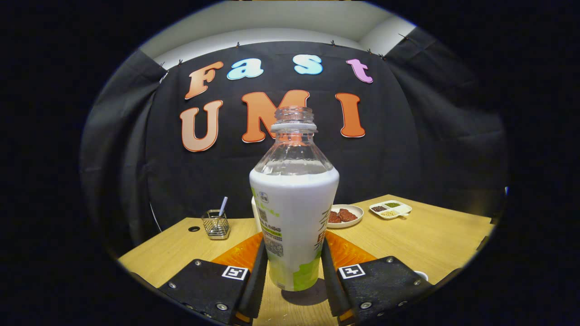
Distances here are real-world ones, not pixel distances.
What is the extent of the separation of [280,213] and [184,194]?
78.8 cm

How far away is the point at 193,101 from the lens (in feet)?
1.991

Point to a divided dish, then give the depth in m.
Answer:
(390, 209), 0.454 m

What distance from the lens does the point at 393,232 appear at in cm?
32.9

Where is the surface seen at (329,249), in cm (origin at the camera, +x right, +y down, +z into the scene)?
(2.9, 7.5, 10.1)

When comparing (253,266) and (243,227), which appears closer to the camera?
(253,266)

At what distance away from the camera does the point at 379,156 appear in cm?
73.5

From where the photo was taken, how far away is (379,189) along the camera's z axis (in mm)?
738

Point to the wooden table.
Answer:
(435, 240)

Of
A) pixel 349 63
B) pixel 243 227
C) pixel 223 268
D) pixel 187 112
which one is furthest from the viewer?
pixel 349 63

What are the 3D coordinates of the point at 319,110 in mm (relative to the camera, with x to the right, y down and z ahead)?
(126, -324, 665)

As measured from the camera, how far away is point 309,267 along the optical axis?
0.349 ft

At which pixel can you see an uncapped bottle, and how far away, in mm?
[293, 203], 80 mm

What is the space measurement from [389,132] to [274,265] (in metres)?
0.949

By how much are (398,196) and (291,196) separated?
96.9cm

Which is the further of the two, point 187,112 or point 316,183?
point 187,112

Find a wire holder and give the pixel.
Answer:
(216, 224)

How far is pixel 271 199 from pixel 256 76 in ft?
2.730

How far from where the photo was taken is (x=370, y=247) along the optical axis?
0.293 m

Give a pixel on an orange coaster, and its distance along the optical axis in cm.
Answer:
(351, 251), 9.3 cm

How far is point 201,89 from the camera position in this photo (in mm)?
613

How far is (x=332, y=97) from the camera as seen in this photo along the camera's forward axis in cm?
68.3
